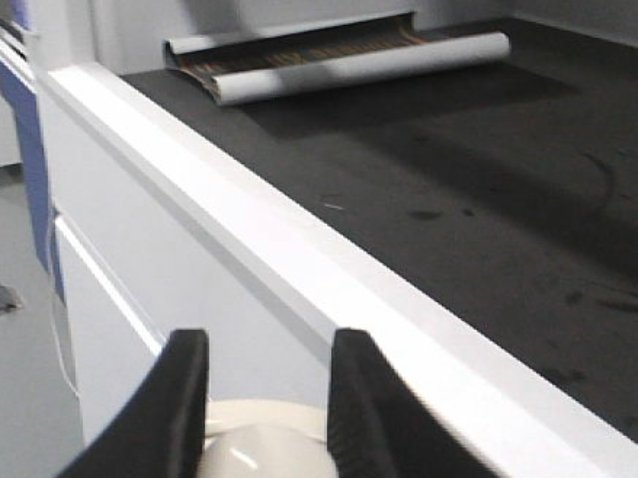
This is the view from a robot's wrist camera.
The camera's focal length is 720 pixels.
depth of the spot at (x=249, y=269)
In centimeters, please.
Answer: 50.6 cm
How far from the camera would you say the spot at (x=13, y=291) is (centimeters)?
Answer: 183.9 cm
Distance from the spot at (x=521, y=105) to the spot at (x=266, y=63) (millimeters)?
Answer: 321 mm
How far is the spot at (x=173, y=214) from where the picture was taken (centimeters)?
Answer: 63.1 cm
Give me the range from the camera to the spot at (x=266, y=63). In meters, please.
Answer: 0.925 m
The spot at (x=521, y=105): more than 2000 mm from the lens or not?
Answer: no
